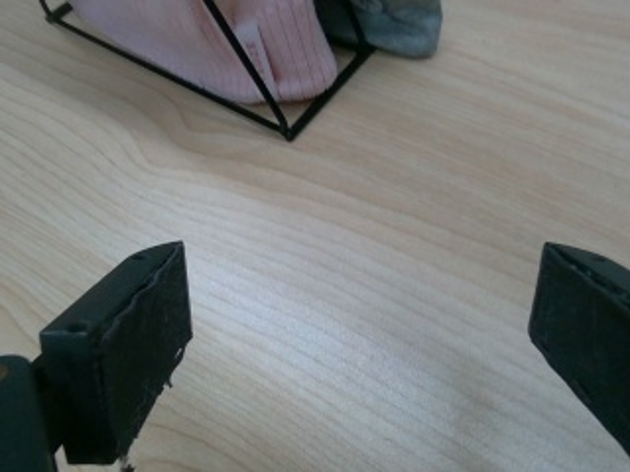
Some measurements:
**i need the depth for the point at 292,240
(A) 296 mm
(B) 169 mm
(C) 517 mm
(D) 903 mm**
B

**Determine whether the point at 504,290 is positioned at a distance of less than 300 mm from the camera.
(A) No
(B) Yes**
B

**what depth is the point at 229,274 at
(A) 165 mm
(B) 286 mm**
A

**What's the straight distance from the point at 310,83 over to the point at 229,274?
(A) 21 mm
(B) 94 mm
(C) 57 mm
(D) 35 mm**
B

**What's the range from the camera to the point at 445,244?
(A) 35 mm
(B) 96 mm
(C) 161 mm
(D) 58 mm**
C

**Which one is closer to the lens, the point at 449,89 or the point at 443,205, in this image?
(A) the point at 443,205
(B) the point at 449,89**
A

